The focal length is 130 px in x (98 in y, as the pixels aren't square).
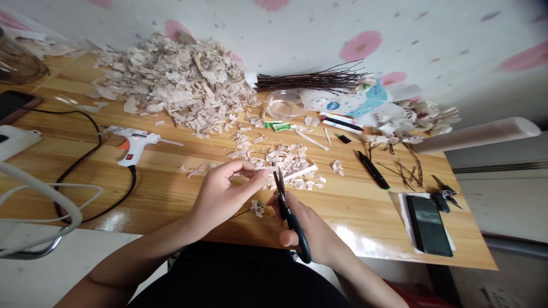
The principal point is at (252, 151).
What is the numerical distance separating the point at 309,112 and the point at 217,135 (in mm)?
305

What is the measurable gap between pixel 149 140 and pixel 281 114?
344mm

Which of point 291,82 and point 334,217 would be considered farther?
point 291,82

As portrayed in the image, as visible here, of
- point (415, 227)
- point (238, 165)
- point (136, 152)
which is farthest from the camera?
point (415, 227)

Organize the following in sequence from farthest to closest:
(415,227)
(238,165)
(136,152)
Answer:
(415,227)
(136,152)
(238,165)

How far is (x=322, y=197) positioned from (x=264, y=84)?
45.7cm

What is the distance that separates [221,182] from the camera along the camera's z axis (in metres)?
0.153

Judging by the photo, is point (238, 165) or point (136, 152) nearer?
point (238, 165)

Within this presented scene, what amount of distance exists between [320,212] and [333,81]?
0.438 meters

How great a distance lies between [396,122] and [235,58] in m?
0.551

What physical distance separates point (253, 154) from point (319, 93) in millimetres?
285

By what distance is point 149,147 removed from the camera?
12.55 inches

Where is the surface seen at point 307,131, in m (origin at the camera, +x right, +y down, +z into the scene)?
(0.162, -0.079, 0.399)

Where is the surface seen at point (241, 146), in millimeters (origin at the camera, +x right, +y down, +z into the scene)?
(-27, -18, 349)

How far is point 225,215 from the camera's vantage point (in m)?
0.145

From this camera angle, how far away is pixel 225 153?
0.336 meters

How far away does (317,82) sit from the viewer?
36.3 cm

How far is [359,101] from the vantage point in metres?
0.366

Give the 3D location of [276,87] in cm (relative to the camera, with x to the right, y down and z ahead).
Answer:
(7.3, -25.7, 40.8)

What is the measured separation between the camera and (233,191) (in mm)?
148

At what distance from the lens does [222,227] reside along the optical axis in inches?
10.59

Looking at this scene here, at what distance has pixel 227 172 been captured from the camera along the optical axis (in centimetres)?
16.1

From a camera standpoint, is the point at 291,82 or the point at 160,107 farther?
the point at 291,82
